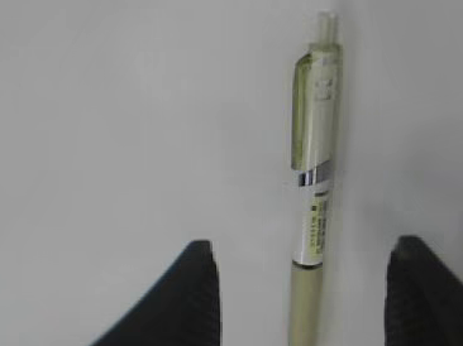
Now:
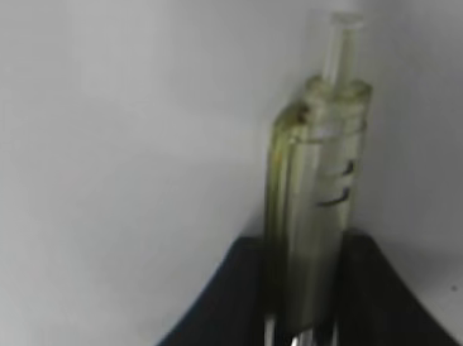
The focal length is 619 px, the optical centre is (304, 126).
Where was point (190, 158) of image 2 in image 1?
[263, 85]
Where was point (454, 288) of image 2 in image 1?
[396, 165]
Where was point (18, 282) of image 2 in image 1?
[173, 152]
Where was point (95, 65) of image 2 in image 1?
[224, 37]
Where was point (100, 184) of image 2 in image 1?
[219, 98]
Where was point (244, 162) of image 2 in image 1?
[289, 88]
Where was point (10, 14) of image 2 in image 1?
[189, 12]
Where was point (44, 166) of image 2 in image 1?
[194, 87]
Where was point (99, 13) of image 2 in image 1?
[228, 12]
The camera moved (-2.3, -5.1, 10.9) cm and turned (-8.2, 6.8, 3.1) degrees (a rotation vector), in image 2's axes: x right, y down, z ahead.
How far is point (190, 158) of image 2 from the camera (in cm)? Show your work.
Same point in image 1: (263, 85)
Lens distortion: small
Without the rotation = (263, 85) rotated by (8.2, -6.8, -3.1) degrees = (182, -2)
Parallax in y = -2 - 158 = -160 px
Pixels from centre = -2 - 126 = -128 px
Depth = (focal length × move down - pixels from centre × move ahead) / parallax = (619 × (-5.1) - (-128) × 10.9) / (-160) = (-3156.9 - (-1395.2)) / (-160) = -1761.7 / (-160) = 11.0 cm
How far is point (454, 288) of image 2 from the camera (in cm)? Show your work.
Same point in image 1: (396, 165)
Lens distortion: small
Without the rotation = (396, 165) rotated by (8.2, -6.8, -3.1) degrees = (321, 73)
Parallax in y = 73 - 288 = -215 px
Pixels from centre = 73 - 126 = -53 px
Depth = (focal length × move down - pixels from centre × move ahead) / parallax = (619 × (-5.1) - (-53) × 10.9) / (-215) = (-3156.9 - (-577.7)) / (-215) = -2579.2 / (-215) = 12.0 cm
